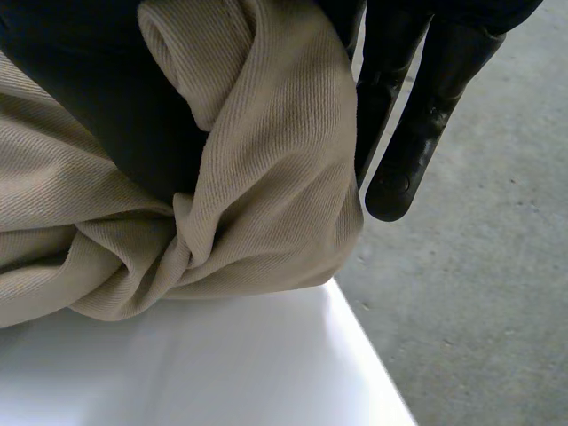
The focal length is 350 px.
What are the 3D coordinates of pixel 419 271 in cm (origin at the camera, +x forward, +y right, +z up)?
(54.4, 21.6, -9.5)

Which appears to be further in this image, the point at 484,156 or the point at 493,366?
the point at 493,366

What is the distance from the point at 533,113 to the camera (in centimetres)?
49.3

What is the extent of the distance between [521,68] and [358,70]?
228 millimetres

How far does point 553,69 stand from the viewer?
47.8cm

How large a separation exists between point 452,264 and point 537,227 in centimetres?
14.5

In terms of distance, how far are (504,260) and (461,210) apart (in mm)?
120

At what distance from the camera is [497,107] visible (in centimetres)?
48.7

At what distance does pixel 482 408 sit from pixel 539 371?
0.12m

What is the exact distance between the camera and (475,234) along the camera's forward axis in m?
0.54

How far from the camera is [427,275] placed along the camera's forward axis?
54.8 centimetres

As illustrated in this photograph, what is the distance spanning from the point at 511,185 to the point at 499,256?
11.4 cm

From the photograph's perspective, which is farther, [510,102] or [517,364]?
[517,364]

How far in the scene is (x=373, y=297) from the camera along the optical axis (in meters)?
0.55

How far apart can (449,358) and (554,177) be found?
13.16 inches

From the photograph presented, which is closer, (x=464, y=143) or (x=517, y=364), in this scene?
(x=464, y=143)

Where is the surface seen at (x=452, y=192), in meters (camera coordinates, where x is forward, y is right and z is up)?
(0.514, 0.253, 0.026)

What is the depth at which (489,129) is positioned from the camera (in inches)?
19.44

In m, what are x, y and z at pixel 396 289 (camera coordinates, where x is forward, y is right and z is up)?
(0.549, 0.182, -0.125)

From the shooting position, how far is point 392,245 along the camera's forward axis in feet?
1.74

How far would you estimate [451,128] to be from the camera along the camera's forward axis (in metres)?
0.49
